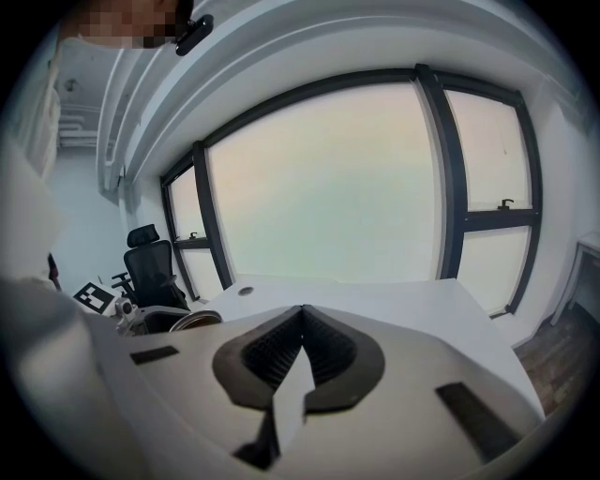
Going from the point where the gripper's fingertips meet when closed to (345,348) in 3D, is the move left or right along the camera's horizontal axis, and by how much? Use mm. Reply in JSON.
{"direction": "right", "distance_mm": 31}

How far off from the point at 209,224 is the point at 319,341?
127.0 cm

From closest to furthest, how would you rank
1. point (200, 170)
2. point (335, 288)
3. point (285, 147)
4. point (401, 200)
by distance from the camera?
1. point (335, 288)
2. point (401, 200)
3. point (285, 147)
4. point (200, 170)

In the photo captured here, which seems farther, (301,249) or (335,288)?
(301,249)

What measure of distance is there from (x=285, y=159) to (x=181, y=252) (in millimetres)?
1704

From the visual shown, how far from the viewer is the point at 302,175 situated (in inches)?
31.72

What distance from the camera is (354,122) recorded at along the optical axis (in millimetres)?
629

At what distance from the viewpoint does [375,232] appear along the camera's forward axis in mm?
735

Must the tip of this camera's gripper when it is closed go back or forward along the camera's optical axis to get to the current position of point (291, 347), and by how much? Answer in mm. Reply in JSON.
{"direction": "back", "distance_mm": 20}

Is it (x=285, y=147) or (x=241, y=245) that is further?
(x=241, y=245)

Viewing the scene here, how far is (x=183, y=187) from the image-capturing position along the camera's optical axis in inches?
47.48

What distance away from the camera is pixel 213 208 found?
1102 mm

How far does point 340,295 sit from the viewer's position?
44.8 centimetres

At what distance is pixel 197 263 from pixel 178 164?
1103 mm

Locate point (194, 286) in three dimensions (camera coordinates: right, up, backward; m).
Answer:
(-1.413, -0.678, -1.571)

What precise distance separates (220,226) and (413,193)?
140.3 cm

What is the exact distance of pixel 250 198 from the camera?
3.165ft

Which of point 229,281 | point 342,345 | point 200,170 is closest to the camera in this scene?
point 342,345

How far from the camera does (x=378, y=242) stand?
743 millimetres

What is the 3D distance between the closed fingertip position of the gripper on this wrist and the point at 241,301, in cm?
44.8

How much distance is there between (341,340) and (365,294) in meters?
0.431

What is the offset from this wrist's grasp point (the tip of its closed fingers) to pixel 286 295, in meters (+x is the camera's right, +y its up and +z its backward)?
(-0.043, -0.160, -0.370)

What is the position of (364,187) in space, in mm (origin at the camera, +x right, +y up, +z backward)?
(342, 256, -703)

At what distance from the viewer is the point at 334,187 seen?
29.89 inches

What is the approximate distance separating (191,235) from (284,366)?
169.7 centimetres

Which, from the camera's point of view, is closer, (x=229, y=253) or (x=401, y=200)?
(x=401, y=200)

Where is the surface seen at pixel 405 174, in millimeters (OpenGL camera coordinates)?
(548, 318, -609)
